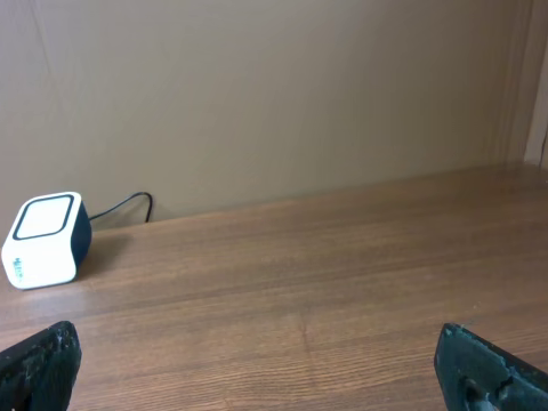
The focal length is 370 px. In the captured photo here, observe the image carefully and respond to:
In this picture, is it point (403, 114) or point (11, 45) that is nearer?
point (11, 45)

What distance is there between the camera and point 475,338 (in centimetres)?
8.3

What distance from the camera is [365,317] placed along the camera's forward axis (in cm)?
36.7

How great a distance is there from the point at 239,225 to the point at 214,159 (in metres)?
0.12

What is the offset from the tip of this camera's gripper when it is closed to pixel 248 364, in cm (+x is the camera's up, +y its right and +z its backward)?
(-10.7, -1.9, -23.4)

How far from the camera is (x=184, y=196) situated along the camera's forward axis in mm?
631

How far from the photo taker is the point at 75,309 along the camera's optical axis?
0.43m

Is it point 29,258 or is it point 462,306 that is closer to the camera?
point 462,306

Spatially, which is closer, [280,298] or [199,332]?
[199,332]

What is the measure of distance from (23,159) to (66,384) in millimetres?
607

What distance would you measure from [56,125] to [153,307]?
0.34m

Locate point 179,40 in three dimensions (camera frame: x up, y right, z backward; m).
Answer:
(0.243, -0.139, -0.537)

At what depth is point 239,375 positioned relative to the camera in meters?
0.32

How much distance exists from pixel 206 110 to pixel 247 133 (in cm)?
7.5

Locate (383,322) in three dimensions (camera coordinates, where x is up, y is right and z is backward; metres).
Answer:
(-0.112, 0.104, -0.360)

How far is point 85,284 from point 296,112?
1.319ft

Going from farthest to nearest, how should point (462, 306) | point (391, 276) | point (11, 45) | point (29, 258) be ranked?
1. point (11, 45)
2. point (29, 258)
3. point (391, 276)
4. point (462, 306)

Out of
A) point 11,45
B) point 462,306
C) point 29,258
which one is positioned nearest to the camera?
point 462,306

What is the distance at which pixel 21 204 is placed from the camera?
597 mm

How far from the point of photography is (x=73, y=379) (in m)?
0.09

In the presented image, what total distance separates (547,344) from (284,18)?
0.50 m

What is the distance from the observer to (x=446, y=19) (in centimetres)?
58.0

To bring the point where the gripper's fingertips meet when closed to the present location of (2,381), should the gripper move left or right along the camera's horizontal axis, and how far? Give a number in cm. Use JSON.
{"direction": "left", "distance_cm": 4.5}

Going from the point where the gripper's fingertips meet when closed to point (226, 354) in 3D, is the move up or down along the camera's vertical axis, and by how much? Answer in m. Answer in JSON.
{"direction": "down", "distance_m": 0.104}

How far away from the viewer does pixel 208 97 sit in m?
0.57

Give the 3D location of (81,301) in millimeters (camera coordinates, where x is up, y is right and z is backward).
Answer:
(-117, -234, -438)

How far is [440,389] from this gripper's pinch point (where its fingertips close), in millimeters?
259
